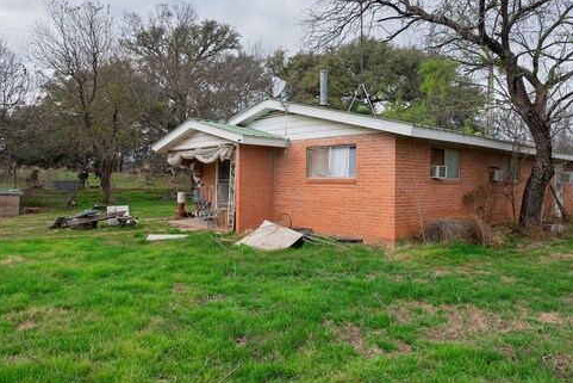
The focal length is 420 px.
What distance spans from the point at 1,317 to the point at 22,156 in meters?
23.0

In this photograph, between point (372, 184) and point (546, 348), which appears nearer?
point (546, 348)

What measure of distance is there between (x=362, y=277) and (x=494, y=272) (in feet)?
7.36

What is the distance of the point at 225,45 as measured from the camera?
28951 millimetres

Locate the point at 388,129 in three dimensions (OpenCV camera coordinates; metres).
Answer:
(2.14, -1.30, 8.66)

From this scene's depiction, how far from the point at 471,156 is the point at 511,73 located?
233cm

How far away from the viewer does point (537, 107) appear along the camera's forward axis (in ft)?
34.9

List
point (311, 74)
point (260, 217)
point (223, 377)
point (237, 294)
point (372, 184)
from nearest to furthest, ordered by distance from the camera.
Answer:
point (223, 377) → point (237, 294) → point (372, 184) → point (260, 217) → point (311, 74)

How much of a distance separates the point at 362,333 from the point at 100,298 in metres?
3.06

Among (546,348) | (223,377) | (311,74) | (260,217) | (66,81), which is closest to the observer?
(223,377)

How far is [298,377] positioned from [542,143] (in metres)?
10.4

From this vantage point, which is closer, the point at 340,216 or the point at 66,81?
the point at 340,216

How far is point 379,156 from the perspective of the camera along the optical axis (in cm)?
914

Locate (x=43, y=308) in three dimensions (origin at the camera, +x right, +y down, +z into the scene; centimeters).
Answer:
(-269, 129, 464)

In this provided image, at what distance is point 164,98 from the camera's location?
2392 cm

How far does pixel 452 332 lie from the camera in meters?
4.20

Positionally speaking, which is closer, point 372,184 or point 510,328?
point 510,328

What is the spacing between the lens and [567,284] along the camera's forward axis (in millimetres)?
5918

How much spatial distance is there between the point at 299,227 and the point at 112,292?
6166mm

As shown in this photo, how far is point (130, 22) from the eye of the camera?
80.4 ft

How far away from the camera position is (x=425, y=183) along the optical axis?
9766 mm

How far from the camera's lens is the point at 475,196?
11277 mm

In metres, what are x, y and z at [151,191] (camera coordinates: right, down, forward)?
(-8.48, -0.02, 26.18)
